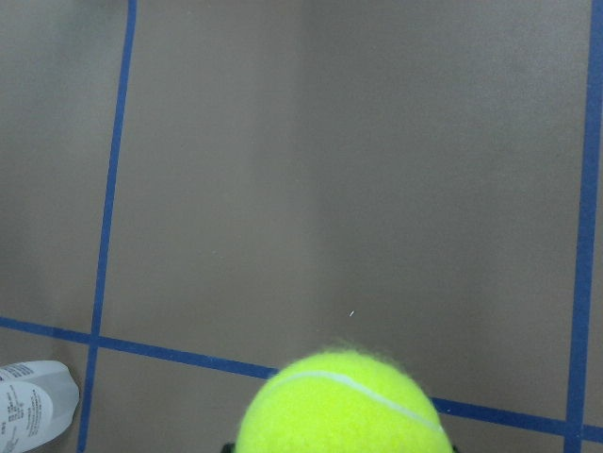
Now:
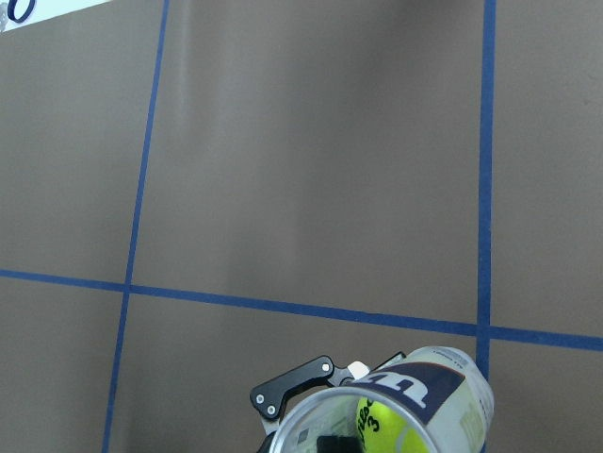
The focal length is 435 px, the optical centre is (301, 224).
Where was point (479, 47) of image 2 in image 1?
[117, 82]
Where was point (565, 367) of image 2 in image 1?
[143, 373]
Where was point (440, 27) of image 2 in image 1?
[92, 58]
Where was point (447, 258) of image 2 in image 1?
[76, 275]
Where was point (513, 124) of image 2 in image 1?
[133, 157]
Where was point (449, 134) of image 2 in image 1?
[89, 162]
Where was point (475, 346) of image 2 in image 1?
[87, 354]
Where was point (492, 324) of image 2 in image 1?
[100, 335]
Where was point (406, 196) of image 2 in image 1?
[53, 217]
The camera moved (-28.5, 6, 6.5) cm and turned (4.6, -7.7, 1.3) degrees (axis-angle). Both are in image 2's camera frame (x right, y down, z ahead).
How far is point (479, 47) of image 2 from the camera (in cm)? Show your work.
Same point in image 1: (117, 82)
Lens distortion: small
With the camera's turn undone = (117, 82) rotated by (-4.6, 7.7, -1.3) degrees = (183, 128)
Parallax in x = 183 - 479 = -296 px
Pixels from centre = 183 - 301 = -118 px
Depth = (focal length · move right - pixels from centre · move ahead) / parallax = (435 · (-28.5) - (-118) · 6.5) / (-296) = (-12397.5 - (-767)) / (-296) = -11630.5 / (-296) = 39.3 cm
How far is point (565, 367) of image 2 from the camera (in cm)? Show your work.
Same point in image 1: (143, 373)
Lens distortion: small
With the camera's turn undone = (143, 373) rotated by (-4.6, 7.7, -1.3) degrees = (206, 410)
Parallax in x = 206 - 565 = -359 px
Pixels from centre = 206 - 301 = -95 px
Depth = (focal length · move right - pixels from centre · move ahead) / parallax = (435 · (-28.5) - (-95) · 6.5) / (-359) = (-12397.5 - (-617.5)) / (-359) = -11780 / (-359) = 32.8 cm
